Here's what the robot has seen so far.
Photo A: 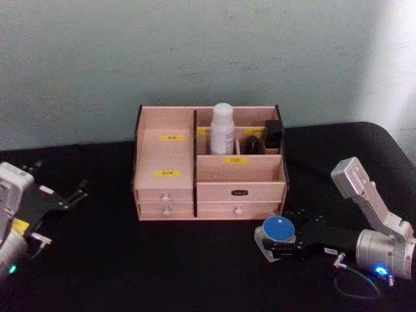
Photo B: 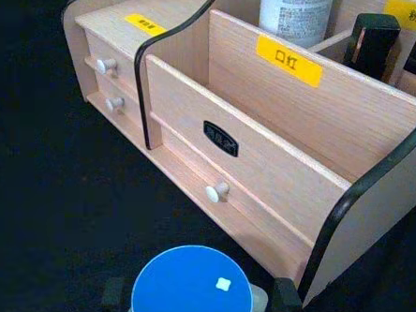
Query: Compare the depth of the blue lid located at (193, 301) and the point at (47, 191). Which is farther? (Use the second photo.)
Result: The point at (47, 191) is further.
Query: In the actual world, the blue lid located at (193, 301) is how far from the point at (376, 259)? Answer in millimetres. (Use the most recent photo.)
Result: Looks like 137 millimetres.
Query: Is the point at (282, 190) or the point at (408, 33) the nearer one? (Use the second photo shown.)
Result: The point at (282, 190) is closer.
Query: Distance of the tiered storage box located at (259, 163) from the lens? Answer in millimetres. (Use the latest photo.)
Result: Close to 200 millimetres.
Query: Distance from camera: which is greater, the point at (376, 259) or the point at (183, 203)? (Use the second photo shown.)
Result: The point at (183, 203), it's more distant.
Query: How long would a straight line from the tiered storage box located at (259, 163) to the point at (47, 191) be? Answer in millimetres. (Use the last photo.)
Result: Somewhere around 173 millimetres.
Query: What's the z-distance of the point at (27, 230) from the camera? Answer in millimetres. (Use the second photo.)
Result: It's about 251 millimetres away.
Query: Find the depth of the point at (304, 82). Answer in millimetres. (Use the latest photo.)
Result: The point at (304, 82) sits about 227 millimetres away.
